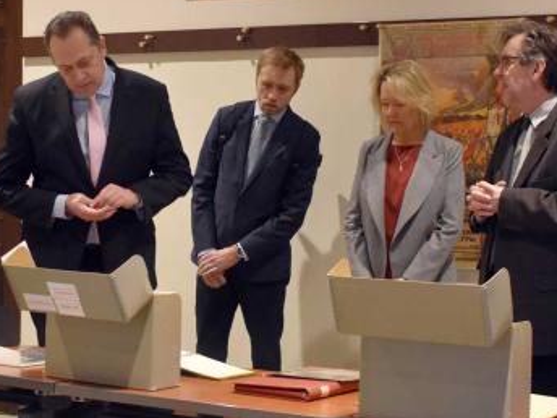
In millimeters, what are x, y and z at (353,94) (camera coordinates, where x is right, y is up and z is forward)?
(303, 460, 5320)

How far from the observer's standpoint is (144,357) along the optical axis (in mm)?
3135

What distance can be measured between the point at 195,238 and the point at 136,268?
6.81 feet

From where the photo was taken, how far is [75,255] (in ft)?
13.3

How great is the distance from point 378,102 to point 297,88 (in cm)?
60

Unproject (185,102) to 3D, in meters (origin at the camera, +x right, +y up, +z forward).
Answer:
(-0.41, 0.46, 5.78)

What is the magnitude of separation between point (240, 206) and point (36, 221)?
1172 mm

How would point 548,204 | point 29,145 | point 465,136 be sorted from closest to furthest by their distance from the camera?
point 548,204
point 29,145
point 465,136

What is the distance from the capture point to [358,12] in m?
5.28

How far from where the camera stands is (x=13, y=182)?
4181mm

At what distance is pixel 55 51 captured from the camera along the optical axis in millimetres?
4014

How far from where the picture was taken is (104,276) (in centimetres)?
302

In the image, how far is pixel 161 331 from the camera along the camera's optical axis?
3146mm

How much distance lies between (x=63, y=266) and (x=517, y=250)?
55.1 inches

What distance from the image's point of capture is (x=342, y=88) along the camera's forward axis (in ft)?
17.5

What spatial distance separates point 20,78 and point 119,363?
347cm

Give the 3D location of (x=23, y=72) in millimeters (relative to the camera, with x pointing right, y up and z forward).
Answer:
(-1214, 652, 6299)

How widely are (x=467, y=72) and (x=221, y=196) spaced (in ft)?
3.46

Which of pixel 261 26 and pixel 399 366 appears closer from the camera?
pixel 399 366

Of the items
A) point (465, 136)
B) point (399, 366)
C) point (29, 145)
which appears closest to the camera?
point (399, 366)

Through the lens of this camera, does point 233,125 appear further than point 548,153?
Yes

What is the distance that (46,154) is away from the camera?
4.14 metres

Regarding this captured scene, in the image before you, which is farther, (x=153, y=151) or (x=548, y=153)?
(x=153, y=151)
